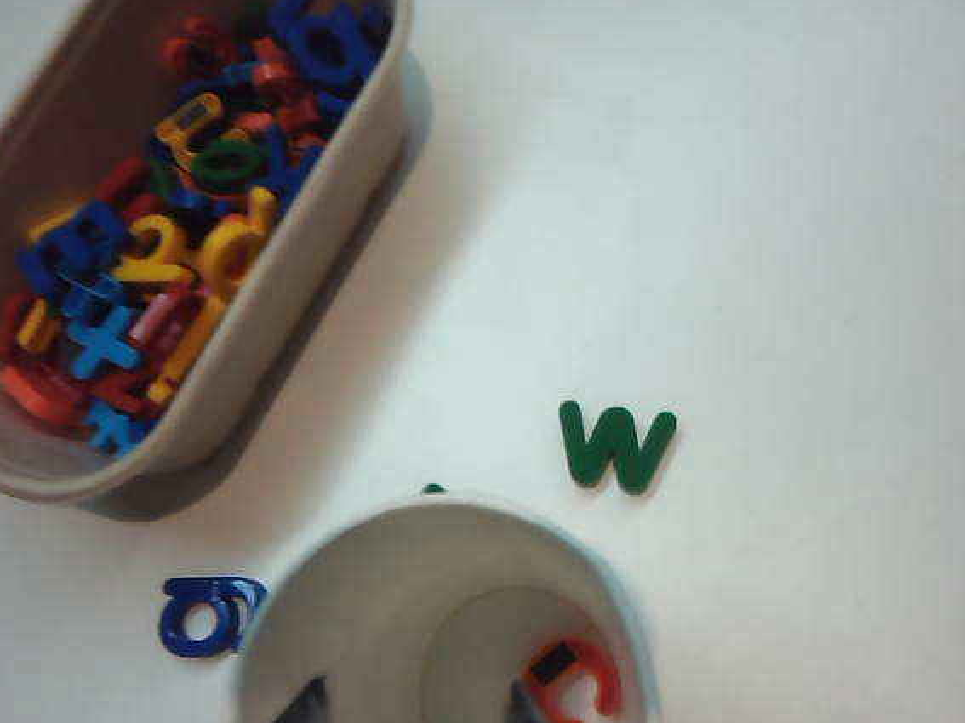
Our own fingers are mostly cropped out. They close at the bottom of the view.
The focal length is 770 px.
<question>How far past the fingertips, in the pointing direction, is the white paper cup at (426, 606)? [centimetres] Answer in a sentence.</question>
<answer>The approach-axis offset between the TCP and the white paper cup at (426, 606) is 7.8 centimetres.</answer>
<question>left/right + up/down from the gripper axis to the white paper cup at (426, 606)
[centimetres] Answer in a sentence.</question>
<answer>The alignment correction needed for the white paper cup at (426, 606) in the gripper's own frame is 0.7 centimetres to the left and 5.7 centimetres down.</answer>
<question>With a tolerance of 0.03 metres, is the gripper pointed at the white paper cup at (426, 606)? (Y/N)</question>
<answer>N</answer>
